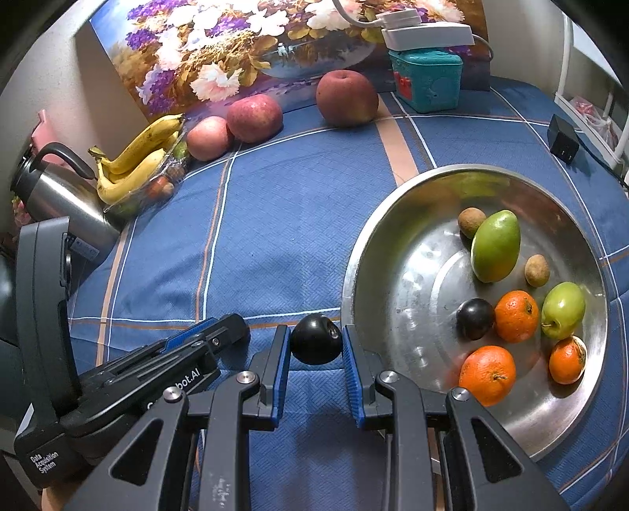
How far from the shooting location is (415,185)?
0.541 feet

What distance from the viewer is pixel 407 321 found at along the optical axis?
162 mm

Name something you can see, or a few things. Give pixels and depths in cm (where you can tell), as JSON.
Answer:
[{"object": "steel bowl", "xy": [356, 260], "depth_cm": 15.5}, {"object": "teal box", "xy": [427, 81], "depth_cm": 19.9}, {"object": "green apple", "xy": [563, 305]}, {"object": "black charger", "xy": [563, 140]}, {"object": "steel kettle", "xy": [59, 201]}, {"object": "smooth dark plum", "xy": [315, 340], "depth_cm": 11.2}]

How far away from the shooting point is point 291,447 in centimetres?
14.5

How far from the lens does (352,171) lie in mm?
227

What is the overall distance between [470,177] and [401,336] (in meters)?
0.143

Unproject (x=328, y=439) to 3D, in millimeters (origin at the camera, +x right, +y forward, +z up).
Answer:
(11, 141, -121)

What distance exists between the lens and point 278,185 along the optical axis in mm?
248

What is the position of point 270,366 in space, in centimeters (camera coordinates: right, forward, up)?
(-1.6, 8.6, -3.7)

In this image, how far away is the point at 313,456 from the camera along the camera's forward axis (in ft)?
0.452

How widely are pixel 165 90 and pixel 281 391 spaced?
1.463ft

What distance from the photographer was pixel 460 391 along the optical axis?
0.065 meters

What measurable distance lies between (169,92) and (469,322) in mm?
487

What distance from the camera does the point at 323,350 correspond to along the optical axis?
11.3 centimetres

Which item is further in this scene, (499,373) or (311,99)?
(311,99)

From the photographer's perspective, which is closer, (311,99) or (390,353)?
(390,353)

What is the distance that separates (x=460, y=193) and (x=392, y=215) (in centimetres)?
7.1
